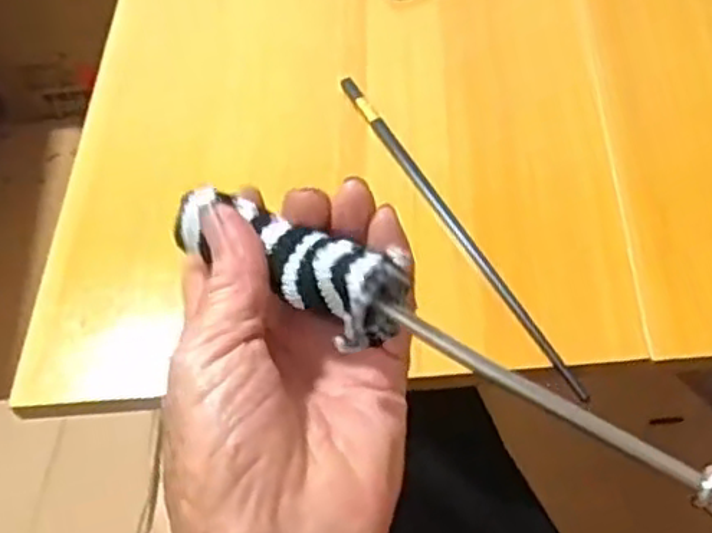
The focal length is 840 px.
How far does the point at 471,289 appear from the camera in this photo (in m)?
0.41

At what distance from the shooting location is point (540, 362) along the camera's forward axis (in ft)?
1.25

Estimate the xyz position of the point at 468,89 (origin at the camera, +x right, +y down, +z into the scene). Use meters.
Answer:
(0.066, -0.103, 0.483)

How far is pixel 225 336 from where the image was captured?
0.26 m

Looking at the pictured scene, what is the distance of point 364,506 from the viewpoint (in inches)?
9.84

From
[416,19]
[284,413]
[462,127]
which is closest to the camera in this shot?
[284,413]

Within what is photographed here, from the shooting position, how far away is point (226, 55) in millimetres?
520

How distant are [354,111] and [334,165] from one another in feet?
0.12

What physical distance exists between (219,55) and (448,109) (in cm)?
14.7

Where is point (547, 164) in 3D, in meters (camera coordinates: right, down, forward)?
(0.103, -0.055, 0.444)

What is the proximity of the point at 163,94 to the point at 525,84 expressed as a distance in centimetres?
21.2

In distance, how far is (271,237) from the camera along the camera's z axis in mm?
289

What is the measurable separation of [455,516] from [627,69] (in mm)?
268

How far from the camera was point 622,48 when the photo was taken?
1.573 feet

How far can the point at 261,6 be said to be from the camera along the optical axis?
0.55 m

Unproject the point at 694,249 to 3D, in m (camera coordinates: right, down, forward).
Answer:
(0.167, -0.008, 0.400)

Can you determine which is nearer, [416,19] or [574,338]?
[574,338]

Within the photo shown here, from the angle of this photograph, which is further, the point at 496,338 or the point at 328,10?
the point at 328,10

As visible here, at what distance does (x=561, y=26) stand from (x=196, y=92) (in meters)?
0.22

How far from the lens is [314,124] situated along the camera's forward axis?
48.6cm

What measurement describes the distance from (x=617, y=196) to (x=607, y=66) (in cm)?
9.5

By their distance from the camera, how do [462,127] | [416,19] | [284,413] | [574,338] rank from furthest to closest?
[416,19] > [462,127] > [574,338] > [284,413]

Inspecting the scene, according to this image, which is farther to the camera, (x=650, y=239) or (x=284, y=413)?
(x=650, y=239)
